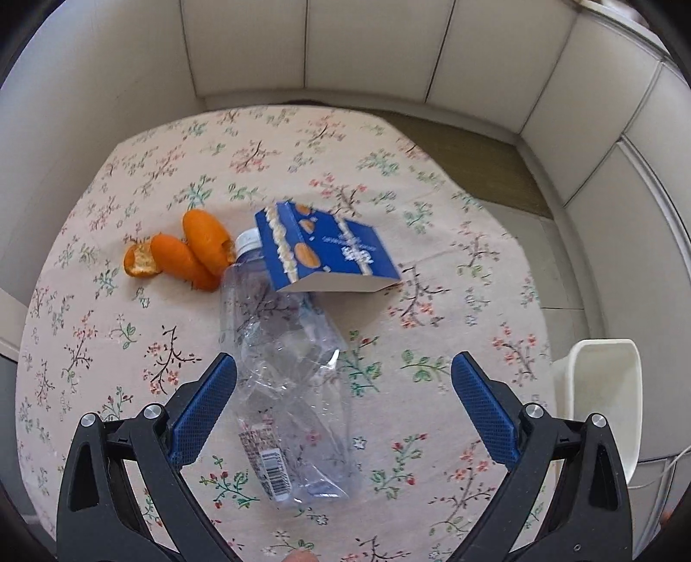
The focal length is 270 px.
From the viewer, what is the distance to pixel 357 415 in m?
0.163

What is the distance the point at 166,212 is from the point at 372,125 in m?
0.269

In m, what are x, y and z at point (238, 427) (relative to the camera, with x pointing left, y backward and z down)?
(0.071, -0.148, 0.096)

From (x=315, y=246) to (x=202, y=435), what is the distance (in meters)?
0.116

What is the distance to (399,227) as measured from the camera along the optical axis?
0.233 meters

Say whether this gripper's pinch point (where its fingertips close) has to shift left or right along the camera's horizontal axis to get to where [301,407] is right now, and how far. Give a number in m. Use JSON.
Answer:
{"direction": "left", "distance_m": 0.028}

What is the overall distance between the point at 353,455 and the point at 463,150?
2.933 feet

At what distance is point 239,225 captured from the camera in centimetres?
21.5

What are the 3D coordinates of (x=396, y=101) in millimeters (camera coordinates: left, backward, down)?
(-176, -745, -617)

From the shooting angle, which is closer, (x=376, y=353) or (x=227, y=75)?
(x=376, y=353)

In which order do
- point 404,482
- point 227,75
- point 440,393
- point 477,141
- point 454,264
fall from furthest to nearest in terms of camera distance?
point 477,141 > point 227,75 > point 454,264 > point 440,393 > point 404,482

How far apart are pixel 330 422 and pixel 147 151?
1.291ft

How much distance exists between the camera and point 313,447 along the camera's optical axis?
0.151m

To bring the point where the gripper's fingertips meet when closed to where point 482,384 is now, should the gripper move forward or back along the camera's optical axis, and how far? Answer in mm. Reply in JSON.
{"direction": "back", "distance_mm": 49}

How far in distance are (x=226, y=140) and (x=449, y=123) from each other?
85.4cm

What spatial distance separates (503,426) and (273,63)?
3.101 ft

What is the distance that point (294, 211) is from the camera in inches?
6.30

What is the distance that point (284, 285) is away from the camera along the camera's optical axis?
0.456 feet

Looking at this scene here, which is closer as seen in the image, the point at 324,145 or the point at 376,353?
the point at 376,353

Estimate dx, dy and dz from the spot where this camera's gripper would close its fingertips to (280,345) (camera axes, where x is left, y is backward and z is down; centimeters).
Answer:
(3.9, -2.3, 0.3)

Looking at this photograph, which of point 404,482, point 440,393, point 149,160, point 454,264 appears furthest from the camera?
point 149,160

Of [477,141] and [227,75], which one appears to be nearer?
[227,75]

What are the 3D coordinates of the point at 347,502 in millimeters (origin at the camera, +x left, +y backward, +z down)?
(-1, -134, 148)

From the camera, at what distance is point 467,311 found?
0.667 feet

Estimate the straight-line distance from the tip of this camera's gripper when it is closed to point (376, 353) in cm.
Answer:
5.9

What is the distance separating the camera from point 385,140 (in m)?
0.297

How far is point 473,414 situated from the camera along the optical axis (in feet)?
0.273
